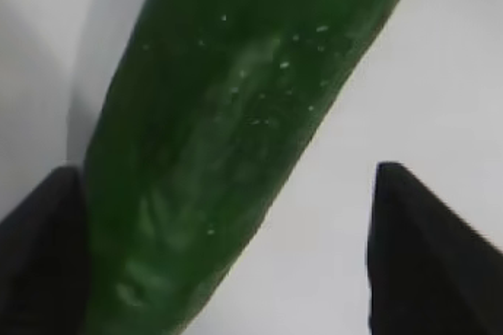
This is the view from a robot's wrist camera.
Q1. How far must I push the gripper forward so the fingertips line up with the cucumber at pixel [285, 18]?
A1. 1.9 cm

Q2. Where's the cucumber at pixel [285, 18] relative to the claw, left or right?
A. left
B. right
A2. B.

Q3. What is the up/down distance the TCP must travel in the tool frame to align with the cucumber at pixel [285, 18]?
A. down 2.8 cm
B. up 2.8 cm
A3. B.

